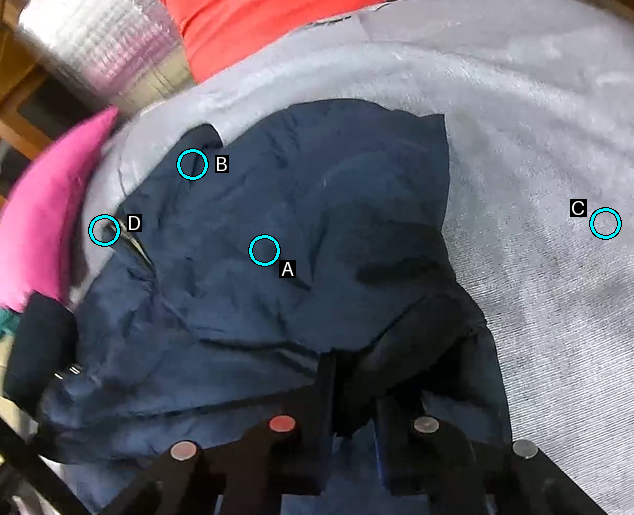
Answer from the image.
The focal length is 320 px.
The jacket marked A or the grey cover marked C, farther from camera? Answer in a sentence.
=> Of the pair the jacket marked A and the grey cover marked C, the one farther out is the jacket.
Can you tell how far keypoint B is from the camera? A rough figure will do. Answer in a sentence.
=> From the lens, keypoint B is about 279 millimeters away.
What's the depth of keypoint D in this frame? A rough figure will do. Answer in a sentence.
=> The distance between the lens and keypoint D is 288 millimeters.
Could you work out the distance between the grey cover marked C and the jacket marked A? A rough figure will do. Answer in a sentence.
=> The 3D distance between the grey cover marked C and the jacket marked A comes to 179 millimeters.
